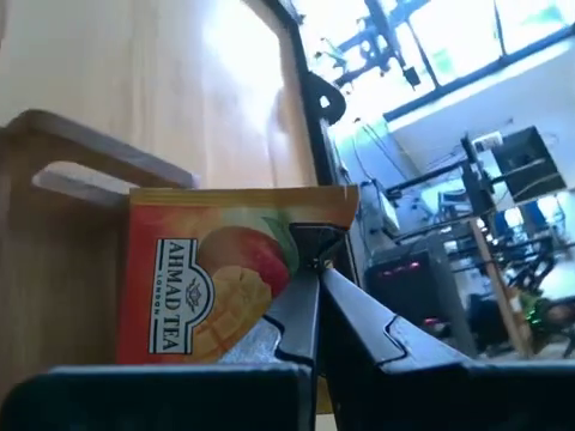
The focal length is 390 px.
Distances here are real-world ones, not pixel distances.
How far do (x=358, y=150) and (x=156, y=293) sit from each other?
12.268 feet

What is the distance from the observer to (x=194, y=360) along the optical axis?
109mm

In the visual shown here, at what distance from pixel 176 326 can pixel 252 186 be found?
0.753 ft

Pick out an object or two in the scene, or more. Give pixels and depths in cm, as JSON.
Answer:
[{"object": "orange-yellow tea packet", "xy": [212, 293], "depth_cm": 11.3}]

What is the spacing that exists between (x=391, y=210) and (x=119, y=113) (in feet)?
11.644

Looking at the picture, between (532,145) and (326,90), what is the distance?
124.34 inches

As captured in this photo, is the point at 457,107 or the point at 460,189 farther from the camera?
the point at 457,107

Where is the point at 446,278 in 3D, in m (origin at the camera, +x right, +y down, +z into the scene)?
(1.115, 0.442, 2.721)

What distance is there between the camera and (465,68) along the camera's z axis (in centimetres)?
414.3

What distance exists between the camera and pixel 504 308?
2.577 metres

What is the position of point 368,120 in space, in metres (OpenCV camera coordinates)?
(0.861, -1.013, 4.139)

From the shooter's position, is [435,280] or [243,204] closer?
[243,204]

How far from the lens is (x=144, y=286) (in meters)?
0.113

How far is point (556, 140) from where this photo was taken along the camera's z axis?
14.161ft

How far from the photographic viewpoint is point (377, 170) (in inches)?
152.67

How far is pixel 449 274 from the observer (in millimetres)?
2743

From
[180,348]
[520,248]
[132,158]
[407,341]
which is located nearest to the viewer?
[407,341]

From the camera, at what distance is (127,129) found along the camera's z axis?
23.2 centimetres
